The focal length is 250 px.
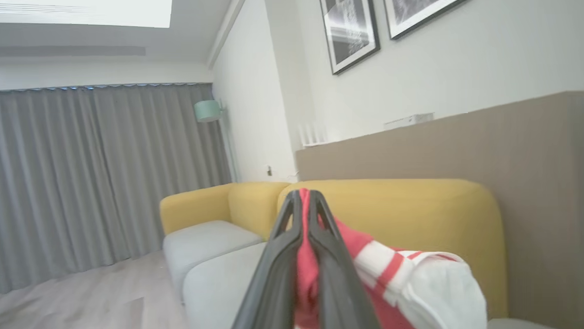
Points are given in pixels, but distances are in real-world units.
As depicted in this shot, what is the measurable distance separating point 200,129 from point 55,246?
207.3 cm

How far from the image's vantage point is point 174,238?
2092mm

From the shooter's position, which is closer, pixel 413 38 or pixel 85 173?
pixel 413 38

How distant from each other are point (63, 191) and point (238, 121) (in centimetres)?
206.7

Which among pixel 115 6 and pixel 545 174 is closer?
pixel 545 174

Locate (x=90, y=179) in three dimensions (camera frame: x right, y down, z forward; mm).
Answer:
(-2297, 171, 2907)

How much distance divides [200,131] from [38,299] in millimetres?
2395

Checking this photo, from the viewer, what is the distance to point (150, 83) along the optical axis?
3283 millimetres

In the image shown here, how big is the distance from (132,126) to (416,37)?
320.2 cm

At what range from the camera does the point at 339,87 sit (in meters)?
1.789

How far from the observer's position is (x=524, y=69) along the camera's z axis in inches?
34.83

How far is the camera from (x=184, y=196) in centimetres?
264.8

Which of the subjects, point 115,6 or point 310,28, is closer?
point 310,28

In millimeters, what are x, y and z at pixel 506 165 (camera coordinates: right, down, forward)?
(678, 0, 752)

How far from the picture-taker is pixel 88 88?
2983 mm

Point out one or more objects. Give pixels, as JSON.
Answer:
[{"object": "garment", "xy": [385, 280]}]

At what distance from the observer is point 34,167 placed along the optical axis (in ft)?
8.807

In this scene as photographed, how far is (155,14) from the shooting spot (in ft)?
7.941
